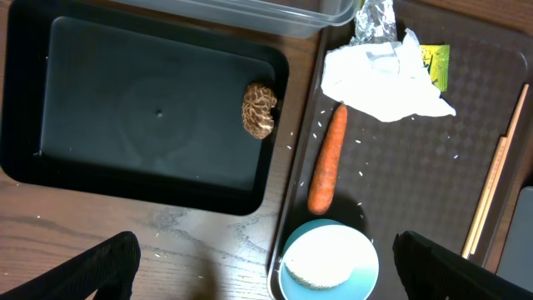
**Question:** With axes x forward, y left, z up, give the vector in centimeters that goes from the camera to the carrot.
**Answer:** [31.8, -6.6, -3.2]

